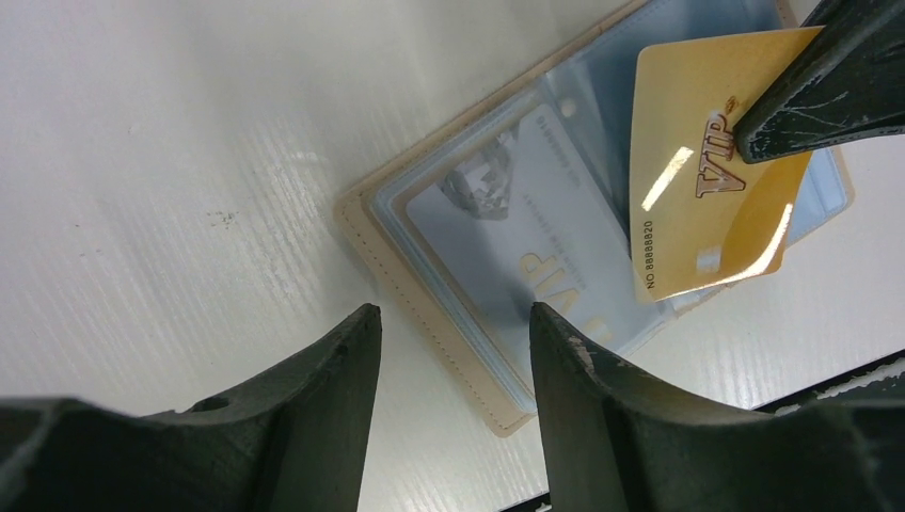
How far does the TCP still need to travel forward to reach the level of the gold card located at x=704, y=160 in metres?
About 0.027 meters
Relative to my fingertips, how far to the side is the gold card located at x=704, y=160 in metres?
0.075 meters to the right
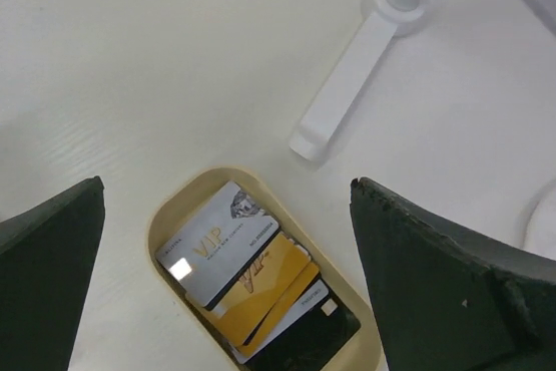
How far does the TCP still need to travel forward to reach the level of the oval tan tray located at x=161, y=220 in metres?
About 0.073 meters
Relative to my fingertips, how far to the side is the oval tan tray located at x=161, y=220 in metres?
0.049 meters to the left
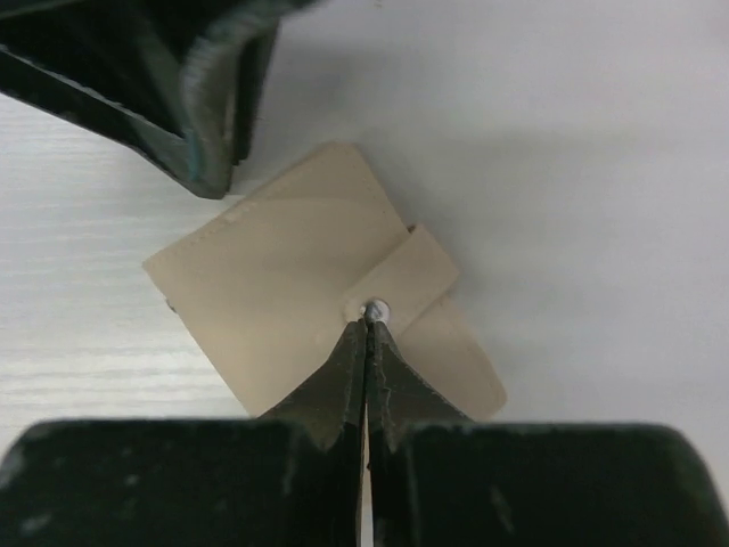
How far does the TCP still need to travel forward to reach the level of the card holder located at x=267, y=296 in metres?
About 0.014 meters
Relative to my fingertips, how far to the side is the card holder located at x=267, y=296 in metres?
0.032 meters to the left
